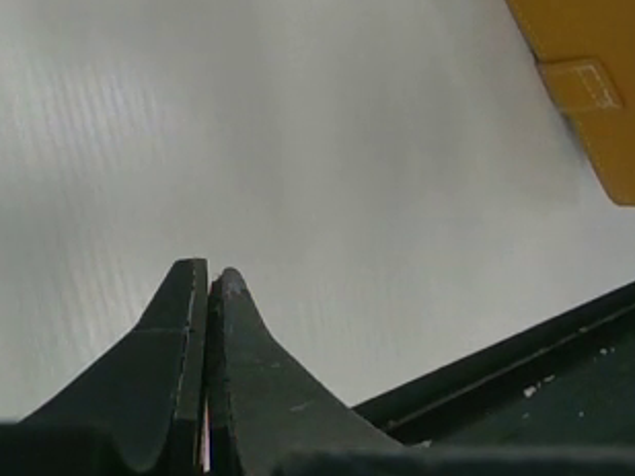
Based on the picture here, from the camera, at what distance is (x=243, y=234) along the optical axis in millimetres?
239

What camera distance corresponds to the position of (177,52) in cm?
22.0

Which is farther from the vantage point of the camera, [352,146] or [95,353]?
[352,146]

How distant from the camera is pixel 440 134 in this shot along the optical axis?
28.4 cm

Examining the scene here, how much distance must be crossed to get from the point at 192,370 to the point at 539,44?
23.9 centimetres

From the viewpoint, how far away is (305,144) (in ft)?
0.818

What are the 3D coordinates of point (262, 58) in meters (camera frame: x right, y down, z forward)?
(-0.017, -0.054, 0.237)

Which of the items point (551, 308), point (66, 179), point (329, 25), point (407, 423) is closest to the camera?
point (66, 179)

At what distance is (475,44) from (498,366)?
0.120 metres

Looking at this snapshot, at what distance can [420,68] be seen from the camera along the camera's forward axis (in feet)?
0.903

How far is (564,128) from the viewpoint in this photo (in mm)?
322

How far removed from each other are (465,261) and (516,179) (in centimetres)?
3.8

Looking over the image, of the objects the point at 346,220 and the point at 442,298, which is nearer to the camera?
the point at 346,220

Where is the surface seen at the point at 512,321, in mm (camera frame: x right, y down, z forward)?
(72, 31, 315)

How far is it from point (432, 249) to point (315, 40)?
85 millimetres

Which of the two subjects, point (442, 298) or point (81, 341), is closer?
point (81, 341)

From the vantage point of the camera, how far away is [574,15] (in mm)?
278

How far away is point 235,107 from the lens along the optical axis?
0.233 m

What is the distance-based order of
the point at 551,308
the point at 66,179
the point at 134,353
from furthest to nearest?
the point at 551,308 > the point at 66,179 > the point at 134,353

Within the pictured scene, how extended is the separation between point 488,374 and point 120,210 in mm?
163

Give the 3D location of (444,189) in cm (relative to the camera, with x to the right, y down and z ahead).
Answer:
(4.3, -1.7, 28.7)

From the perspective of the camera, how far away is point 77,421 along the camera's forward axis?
7.6 centimetres
